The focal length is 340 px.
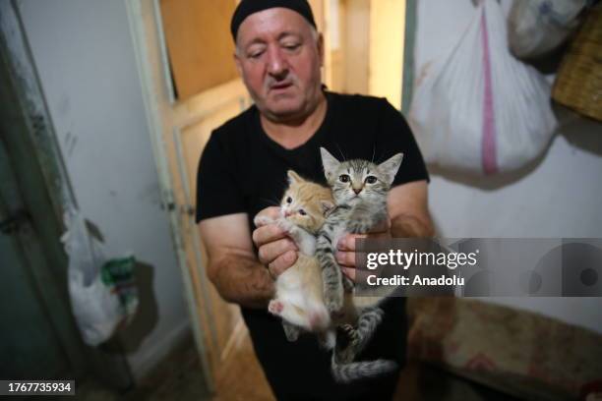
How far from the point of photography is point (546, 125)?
880 mm

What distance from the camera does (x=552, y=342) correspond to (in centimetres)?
114

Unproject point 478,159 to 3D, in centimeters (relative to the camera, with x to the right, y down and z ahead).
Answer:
(48, -11, 92)

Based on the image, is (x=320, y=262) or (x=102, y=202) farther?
(x=102, y=202)

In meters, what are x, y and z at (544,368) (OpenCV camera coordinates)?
(0.93, 0.64, 1.30)

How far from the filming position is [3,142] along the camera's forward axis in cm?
141

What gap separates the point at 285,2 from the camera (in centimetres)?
58

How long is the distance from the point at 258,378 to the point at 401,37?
1.36m

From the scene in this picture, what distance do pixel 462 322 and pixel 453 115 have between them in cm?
104

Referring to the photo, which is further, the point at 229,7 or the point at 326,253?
the point at 229,7

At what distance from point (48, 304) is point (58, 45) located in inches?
48.6

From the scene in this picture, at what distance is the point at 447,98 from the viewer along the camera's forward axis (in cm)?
90

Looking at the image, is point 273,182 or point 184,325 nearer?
point 273,182

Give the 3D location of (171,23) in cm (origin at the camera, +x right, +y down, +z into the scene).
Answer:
(-33, -45, 87)

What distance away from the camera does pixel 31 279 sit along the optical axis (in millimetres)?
1593

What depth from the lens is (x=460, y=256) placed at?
670 mm

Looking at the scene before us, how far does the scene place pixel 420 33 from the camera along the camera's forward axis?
0.75 m

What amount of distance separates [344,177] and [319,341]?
13.1 inches

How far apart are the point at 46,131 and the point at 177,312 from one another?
134 cm

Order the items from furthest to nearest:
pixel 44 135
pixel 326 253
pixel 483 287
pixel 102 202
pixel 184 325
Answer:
pixel 184 325, pixel 102 202, pixel 44 135, pixel 483 287, pixel 326 253

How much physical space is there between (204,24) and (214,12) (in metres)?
0.06

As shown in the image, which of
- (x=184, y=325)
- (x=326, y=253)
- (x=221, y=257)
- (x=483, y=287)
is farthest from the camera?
(x=184, y=325)

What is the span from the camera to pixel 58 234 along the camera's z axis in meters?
1.61
